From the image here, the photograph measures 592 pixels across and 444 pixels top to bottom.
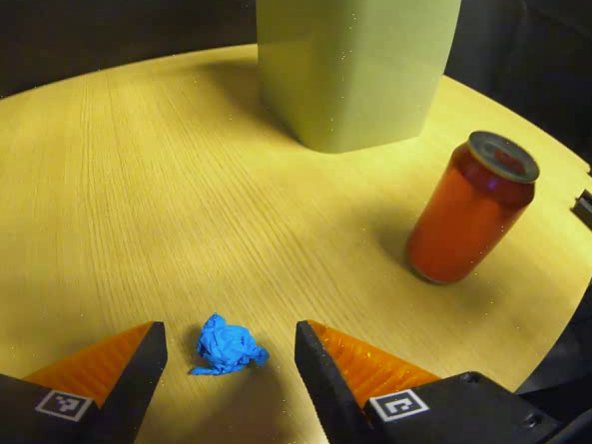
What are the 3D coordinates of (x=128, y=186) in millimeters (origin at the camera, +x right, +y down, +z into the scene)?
(-152, -35, 260)

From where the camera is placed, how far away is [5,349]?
0.433ft

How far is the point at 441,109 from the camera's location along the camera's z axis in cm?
43.9

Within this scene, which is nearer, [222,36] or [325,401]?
[325,401]

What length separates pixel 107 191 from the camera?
0.25 metres

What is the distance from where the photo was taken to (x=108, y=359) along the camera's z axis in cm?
9.7

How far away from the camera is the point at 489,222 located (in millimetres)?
167

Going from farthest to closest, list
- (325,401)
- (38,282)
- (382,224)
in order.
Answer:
(382,224)
(38,282)
(325,401)

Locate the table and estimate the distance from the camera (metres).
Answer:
[65, 216], 0.223 metres

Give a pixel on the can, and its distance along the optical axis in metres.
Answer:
[470, 208], 0.169 metres

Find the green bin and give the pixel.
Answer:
[352,36]

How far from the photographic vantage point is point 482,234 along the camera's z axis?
0.17m

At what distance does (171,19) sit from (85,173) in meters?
0.39

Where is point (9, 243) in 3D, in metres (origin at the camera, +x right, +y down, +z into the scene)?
(-0.236, 0.031, 0.189)

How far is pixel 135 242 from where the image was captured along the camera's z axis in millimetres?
218

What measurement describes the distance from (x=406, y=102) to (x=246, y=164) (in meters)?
0.19

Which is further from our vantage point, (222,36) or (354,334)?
(222,36)

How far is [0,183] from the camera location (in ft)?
0.77

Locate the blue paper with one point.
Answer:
(227, 347)

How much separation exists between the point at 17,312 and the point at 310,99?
327 millimetres

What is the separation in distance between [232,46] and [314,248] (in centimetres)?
54.2
